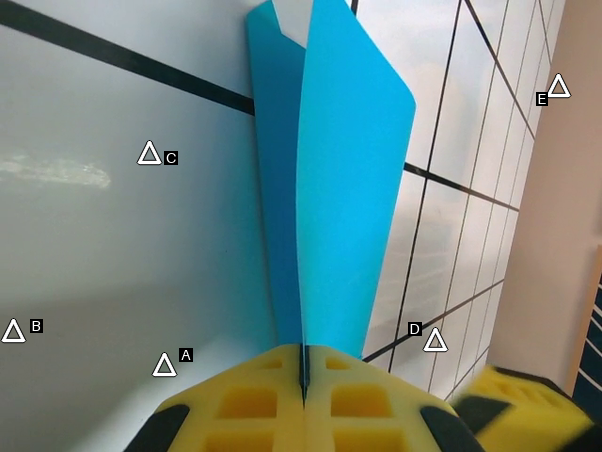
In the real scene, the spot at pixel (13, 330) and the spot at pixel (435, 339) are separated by 0.286 meters, point to point.
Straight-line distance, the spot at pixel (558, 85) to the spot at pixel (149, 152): 0.643 meters.
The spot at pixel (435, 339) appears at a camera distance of 0.293 meters.
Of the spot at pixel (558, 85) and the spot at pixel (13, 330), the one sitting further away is the spot at pixel (558, 85).
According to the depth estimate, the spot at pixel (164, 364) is 0.092 meters from the camera.
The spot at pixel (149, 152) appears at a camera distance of 0.079 meters.
